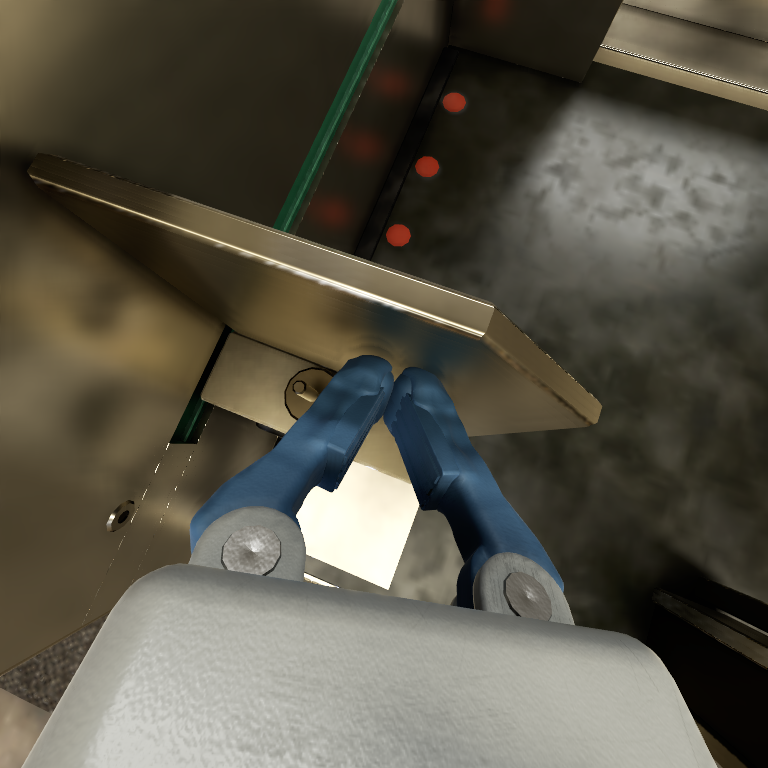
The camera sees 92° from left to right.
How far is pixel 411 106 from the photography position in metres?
0.36

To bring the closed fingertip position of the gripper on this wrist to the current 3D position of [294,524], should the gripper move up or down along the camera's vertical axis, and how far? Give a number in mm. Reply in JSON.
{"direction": "down", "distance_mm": 25}

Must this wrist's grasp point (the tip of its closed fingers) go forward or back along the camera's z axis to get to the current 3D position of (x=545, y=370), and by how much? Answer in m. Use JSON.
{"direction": "back", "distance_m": 0.038}

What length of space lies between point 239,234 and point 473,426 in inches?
5.86

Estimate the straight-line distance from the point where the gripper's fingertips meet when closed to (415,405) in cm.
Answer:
2.0

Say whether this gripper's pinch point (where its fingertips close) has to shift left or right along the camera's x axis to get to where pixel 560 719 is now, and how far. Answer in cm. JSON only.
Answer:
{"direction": "right", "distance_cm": 1.8}

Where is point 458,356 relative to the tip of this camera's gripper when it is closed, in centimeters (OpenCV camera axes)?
(1.6, -0.7, -3.7)

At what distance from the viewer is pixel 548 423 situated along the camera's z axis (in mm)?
118

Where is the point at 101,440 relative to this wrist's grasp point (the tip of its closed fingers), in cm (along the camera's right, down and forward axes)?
(-10.9, 2.1, 1.6)

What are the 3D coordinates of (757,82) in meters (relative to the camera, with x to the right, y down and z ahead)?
(0.398, -0.321, 0.390)

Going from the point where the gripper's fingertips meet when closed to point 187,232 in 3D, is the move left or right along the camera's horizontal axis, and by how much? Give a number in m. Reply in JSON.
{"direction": "left", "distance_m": 0.044}

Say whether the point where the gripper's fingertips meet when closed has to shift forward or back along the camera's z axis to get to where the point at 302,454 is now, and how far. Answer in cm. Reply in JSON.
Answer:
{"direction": "back", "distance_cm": 4.1}

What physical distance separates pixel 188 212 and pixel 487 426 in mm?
144

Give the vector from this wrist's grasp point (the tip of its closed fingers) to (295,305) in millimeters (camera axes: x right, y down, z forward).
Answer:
(-25, -22, -25)

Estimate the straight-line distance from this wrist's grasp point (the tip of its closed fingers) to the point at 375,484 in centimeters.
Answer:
21.2

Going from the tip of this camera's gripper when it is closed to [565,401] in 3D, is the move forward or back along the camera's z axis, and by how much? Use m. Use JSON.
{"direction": "back", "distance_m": 0.030}

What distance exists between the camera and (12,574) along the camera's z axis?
123mm

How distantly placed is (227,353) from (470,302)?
0.501 ft

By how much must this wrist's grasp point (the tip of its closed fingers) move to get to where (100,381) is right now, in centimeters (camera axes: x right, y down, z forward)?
(-10.1, -0.2, 0.6)

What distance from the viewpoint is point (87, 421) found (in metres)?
0.13
